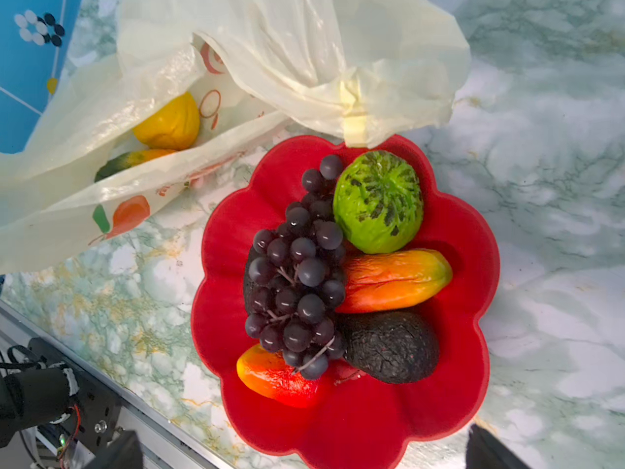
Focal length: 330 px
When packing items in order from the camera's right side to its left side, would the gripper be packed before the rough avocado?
no

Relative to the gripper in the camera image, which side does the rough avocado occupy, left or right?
right

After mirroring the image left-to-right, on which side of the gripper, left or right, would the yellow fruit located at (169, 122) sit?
right

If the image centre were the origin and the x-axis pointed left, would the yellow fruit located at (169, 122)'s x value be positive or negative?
positive

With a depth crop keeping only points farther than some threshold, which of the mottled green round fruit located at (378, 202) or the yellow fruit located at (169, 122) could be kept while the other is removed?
the yellow fruit

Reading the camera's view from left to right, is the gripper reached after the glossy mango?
no

